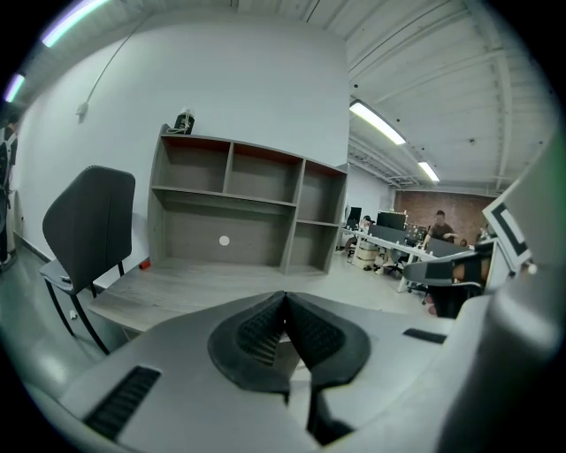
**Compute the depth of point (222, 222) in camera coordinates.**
Looks like 616 mm.

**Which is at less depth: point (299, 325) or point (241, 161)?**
Point (299, 325), by the look of it.

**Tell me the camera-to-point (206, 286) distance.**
That's 428 mm.

